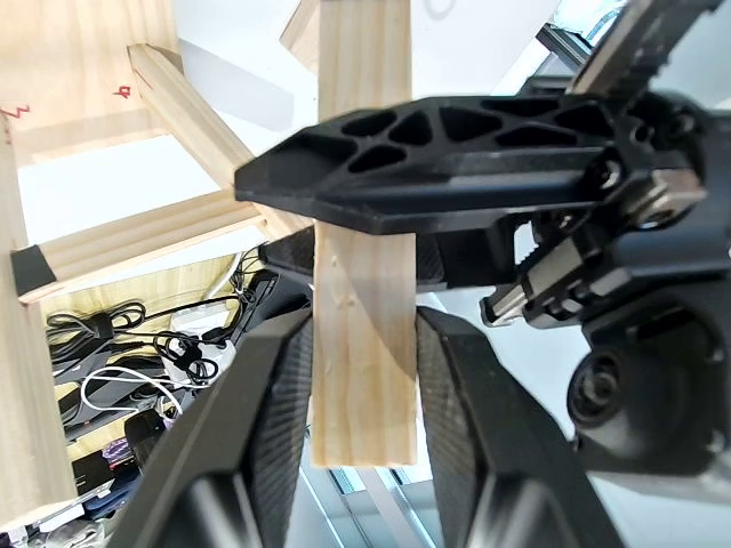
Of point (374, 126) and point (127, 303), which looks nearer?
point (374, 126)

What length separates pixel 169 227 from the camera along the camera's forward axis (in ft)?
0.657

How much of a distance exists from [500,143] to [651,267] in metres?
0.052

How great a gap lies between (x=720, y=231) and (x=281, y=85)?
33.0 centimetres

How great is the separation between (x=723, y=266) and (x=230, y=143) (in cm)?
23.1

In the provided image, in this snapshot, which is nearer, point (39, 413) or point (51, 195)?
point (39, 413)

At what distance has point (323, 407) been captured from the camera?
0.330 feet

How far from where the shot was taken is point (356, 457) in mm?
100

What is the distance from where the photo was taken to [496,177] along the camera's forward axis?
0.085 metres

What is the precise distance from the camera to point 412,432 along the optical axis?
0.328 ft

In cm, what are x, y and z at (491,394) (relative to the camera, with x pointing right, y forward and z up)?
(2.3, 6.4, -1.8)

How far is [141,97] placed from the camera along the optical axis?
23.2 cm

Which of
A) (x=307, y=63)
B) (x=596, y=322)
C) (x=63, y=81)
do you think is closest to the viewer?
(x=596, y=322)

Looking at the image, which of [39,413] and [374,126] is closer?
[374,126]

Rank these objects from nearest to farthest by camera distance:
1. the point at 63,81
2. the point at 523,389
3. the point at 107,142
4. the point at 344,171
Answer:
the point at 523,389, the point at 344,171, the point at 63,81, the point at 107,142

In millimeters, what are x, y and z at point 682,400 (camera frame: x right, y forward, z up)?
(81, 88, -27)

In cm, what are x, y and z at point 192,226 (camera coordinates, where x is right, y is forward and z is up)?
(-10.2, 20.5, 4.0)

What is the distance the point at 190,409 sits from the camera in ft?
0.206

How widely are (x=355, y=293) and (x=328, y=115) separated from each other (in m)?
0.058

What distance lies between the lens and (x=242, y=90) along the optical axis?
0.979 feet

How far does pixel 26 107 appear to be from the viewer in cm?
19.8

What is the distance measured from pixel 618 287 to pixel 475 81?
491mm

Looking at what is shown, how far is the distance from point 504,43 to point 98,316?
63.1 cm
